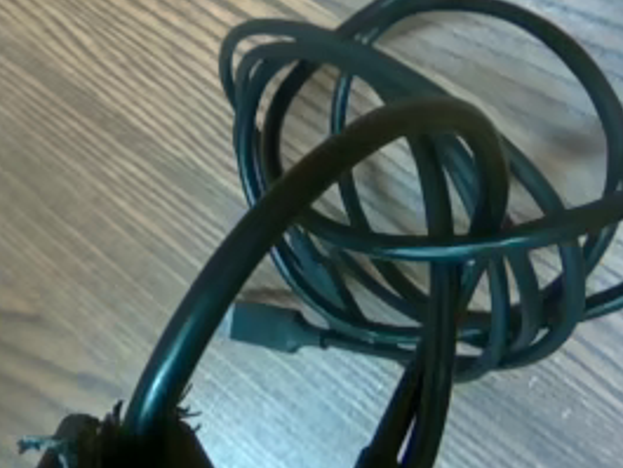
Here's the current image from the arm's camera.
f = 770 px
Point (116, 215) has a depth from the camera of 29.4 centimeters.
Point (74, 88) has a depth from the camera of 29.4 centimeters.
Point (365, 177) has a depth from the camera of 26.8 centimeters.
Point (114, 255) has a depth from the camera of 29.6 centimeters.
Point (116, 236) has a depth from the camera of 29.5 centimeters.
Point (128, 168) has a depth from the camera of 29.1 centimeters.
